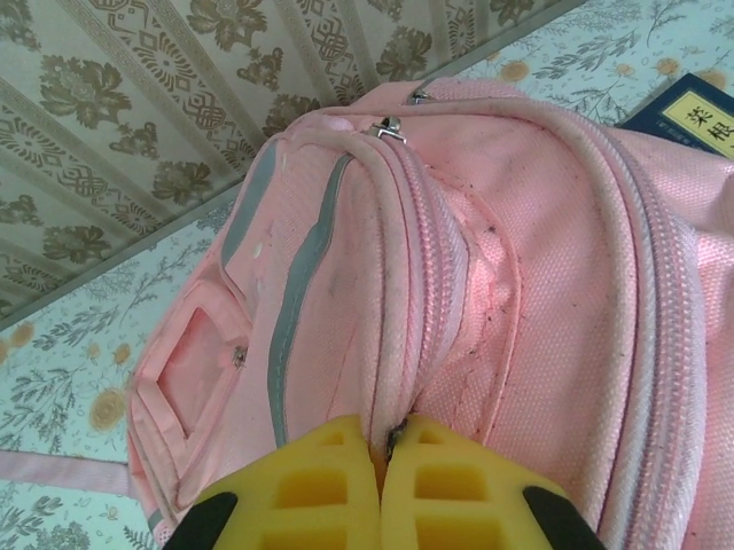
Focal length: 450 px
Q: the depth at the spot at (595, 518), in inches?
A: That's 3.3in.
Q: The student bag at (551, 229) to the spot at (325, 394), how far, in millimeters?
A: Just about 70mm.
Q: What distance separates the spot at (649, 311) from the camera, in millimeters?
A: That's 95mm.
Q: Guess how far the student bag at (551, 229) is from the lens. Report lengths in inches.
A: Its depth is about 4.5in.
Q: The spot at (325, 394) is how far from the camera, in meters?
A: The camera is 0.111m from the spot at (325, 394).
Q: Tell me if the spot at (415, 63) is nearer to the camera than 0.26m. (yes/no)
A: No.
